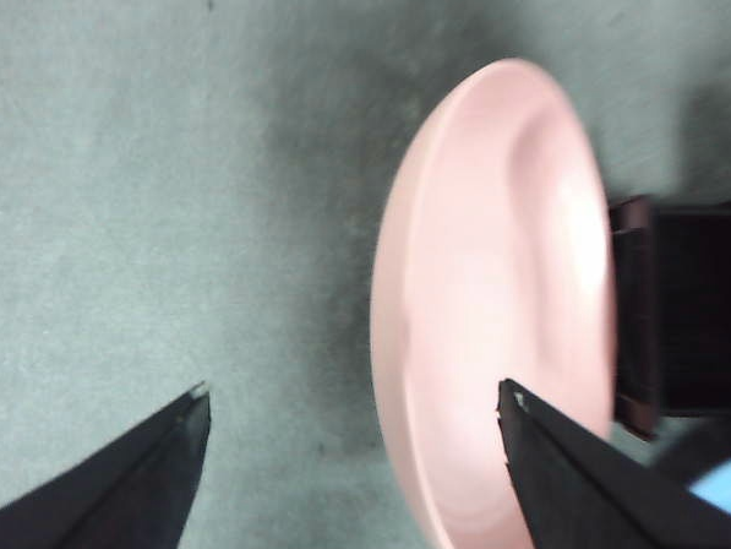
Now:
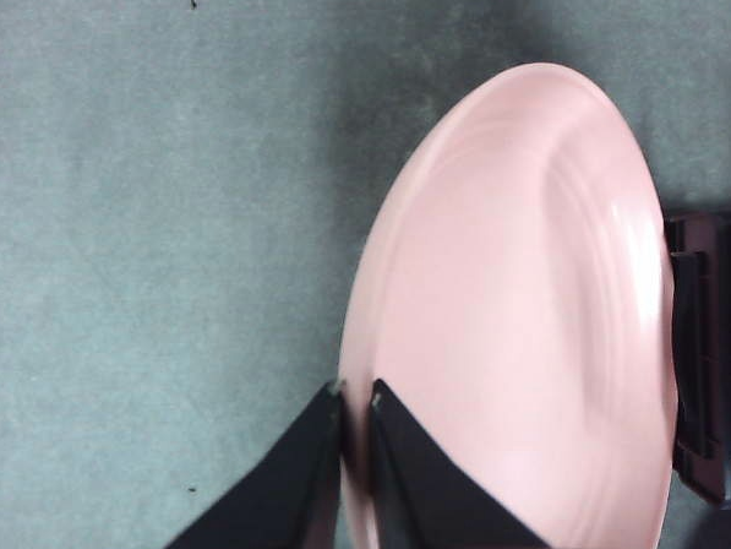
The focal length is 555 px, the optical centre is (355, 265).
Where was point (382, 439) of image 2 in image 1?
on the gripper
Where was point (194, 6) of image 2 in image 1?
[211, 7]
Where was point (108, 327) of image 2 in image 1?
[118, 287]
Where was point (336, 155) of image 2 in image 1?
[332, 142]
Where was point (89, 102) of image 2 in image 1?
[113, 85]
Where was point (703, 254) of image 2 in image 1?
[639, 229]
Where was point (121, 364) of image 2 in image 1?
[129, 321]
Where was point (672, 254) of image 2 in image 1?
[615, 232]
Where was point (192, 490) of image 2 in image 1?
hidden
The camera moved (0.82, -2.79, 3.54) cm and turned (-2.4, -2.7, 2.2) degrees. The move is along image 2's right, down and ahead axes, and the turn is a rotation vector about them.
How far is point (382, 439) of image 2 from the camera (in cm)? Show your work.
In image 1: it moves with the camera, so can't triangulate
Depth ≈ 9.7 cm
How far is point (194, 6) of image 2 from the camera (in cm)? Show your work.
In image 1: (211, 7)
Lens distortion: small
With the camera's turn undone = (211, 7) rotated by (2.4, 2.7, -2.2) degrees = (226, -13)
Parallax in x = 226 − 194 = 32 px
Pixels from centre = 226 − 355 = -129 px
Depth = (focal length × move right − pixels from centre × move ahead) ÷ parallax = (555 × 0.82 − (-129) × 3.54) ÷ 32 = (455.1 − (-456.66)) ÷ 32 = 911.76 ÷ 32 = 28.5 cm
